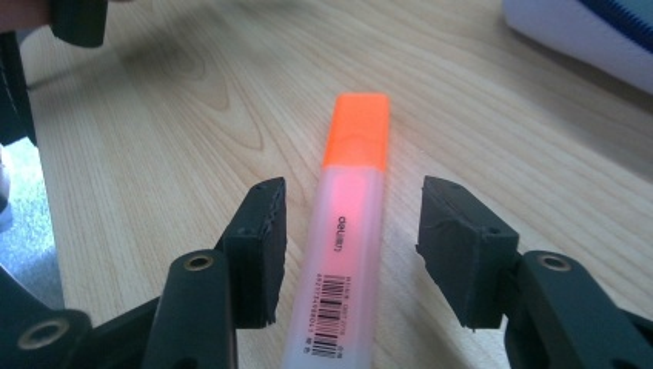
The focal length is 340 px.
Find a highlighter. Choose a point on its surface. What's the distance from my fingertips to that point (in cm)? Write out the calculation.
Where the fingertips would meet: pixel (352, 203), depth ≈ 11.2 cm
Highlighter: pixel (350, 214), depth ≈ 11.4 cm
Forward = object depth - fingertip depth = 11.4 - 11.2 = 0.2 cm
Right of the fingertips ≈ 0.0 cm
Down from the fingertips ≈ 0.4 cm
Straight-line distance = sqrt(forward^2 + right^2 + down^2) = sqrt(0.2^2 + 0.0^2 + 0.4^2) = 0.4 cm
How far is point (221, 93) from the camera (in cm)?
18.9
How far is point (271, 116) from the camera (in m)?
0.171
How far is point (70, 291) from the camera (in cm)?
13.4
